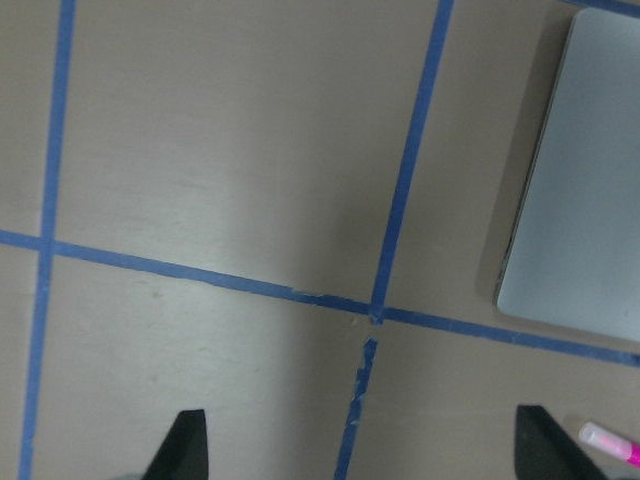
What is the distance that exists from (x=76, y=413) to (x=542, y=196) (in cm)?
38.3

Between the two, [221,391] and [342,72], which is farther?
[221,391]

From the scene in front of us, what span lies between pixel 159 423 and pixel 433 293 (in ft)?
0.764

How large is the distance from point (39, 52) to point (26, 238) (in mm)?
130

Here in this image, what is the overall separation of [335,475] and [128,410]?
169 millimetres

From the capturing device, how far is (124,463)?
39.7 centimetres

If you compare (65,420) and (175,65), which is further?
(65,420)

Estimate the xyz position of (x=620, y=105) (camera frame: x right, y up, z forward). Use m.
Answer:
(0.207, 0.093, 0.344)

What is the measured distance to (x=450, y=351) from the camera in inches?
15.01

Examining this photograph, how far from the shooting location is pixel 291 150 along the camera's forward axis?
352mm

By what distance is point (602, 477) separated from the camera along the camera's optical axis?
0.371 feet

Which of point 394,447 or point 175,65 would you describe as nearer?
point 175,65

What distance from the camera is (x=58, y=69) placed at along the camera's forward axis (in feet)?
1.119

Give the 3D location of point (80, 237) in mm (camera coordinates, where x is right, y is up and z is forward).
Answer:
(-173, 2, 363)

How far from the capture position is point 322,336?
1.241 feet

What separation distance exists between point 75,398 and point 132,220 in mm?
148

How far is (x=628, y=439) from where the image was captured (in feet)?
1.304

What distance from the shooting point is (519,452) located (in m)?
0.143

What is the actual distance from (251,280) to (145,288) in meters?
0.079

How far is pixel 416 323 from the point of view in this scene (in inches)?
14.83

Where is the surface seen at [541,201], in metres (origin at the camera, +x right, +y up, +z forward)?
(0.157, 0.027, 0.356)
